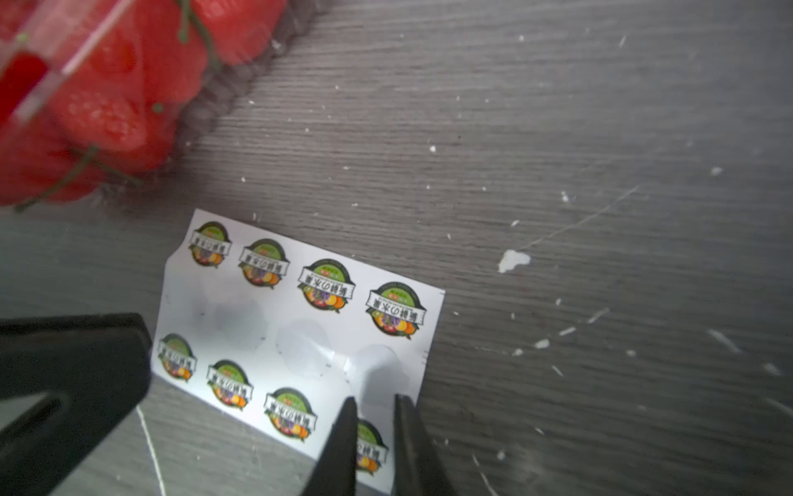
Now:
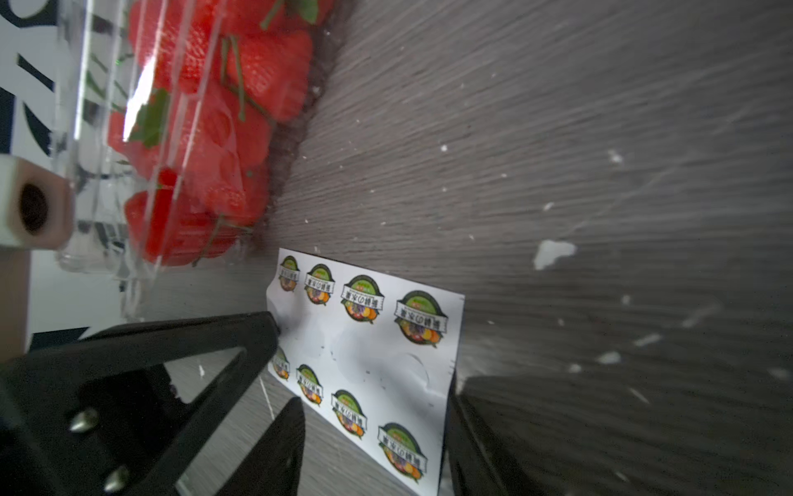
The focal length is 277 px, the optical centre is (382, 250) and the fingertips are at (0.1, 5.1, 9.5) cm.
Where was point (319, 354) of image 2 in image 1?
[256, 346]
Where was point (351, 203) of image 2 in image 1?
[315, 174]
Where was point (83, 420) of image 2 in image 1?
out of view
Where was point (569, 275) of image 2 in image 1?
[523, 280]
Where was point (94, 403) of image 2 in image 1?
out of view
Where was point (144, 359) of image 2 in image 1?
out of view
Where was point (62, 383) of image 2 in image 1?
out of view
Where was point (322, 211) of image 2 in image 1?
[271, 173]
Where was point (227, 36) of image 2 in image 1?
out of view
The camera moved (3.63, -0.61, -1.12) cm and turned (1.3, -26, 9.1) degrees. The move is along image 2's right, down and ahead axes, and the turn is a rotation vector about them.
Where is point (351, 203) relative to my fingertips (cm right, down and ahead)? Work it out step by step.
Same point in image 1: (315, 174)
Lens distortion: small
Without the rotation = (315, 174) rotated by (-1.3, 26, -9.1) degrees = (432, 183)
Parallax in x = 432 - 351 = 81 px
Pixels from centre = 432 - 382 = 50 px
Depth = (focal length × move right - pixels from centre × move ahead) / parallax = (277 × 3.63 - 50 × (-1.12)) / 81 = (1005.51 - (-56)) / 81 = 1061.51 / 81 = 13.1 cm
Right of the camera = (x - centre x) × depth / focal length = (351 - 382) × 13.1 / 277 = -1.5 cm
Down from the camera = (y - centre y) × depth / focal length = (203 - 250) × 13.1 / 277 = -2.2 cm
Offset = (right, down, depth) - fingertips = (-1.5, -2.2, 13.1) - (0.1, 5.1, 9.5) = (-1.6, -7.3, 3.6) cm
Is that point where the fingertips would close? no
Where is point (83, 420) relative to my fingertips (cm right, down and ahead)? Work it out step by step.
Same point in image 1: out of view, so can't triangulate
Depth by eye ≈ 8.6 cm
Right of the camera ≈ -9.3 cm
Down from the camera ≈ 4.9 cm
Offset = (right, down, depth) - fingertips = (-9.3, 4.9, 8.6) - (0.1, 5.1, 9.5) = (-9.4, -0.2, -0.9) cm
Is that point where the fingertips would close? no
